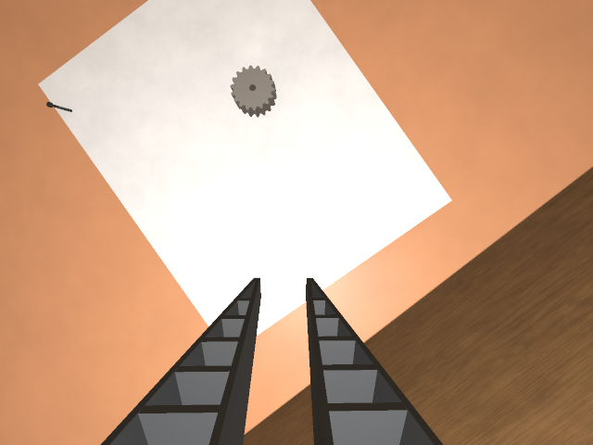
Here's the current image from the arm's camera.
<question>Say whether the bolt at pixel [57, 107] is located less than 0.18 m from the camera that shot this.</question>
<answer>No.</answer>
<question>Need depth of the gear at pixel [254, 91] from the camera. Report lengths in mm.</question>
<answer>296 mm.</answer>
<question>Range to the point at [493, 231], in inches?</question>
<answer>12.4 in.</answer>
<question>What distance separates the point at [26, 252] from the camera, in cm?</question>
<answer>33.2 cm.</answer>
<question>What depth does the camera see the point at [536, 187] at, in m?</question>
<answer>0.312 m.</answer>
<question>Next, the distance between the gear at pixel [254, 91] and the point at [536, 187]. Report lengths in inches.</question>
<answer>12.8 in.</answer>
